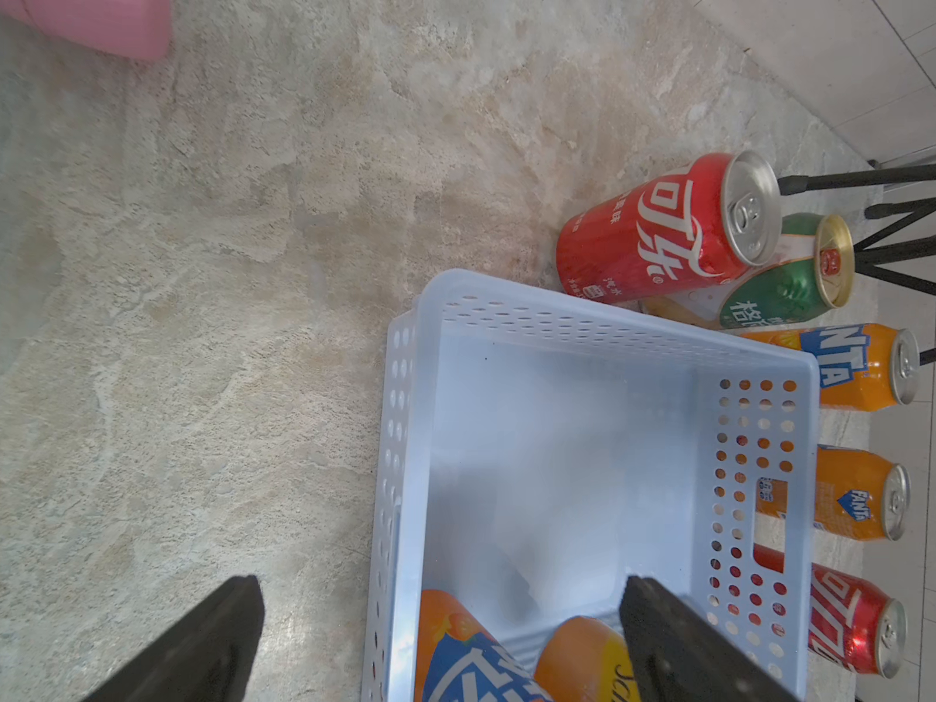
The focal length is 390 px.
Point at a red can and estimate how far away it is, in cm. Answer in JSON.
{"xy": [683, 232], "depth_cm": 19.7}
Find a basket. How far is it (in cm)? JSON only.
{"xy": [585, 430], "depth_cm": 29.2}
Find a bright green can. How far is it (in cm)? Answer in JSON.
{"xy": [804, 284], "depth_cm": 22.9}
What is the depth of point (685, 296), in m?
0.283
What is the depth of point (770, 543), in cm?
35.4
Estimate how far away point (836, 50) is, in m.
0.411
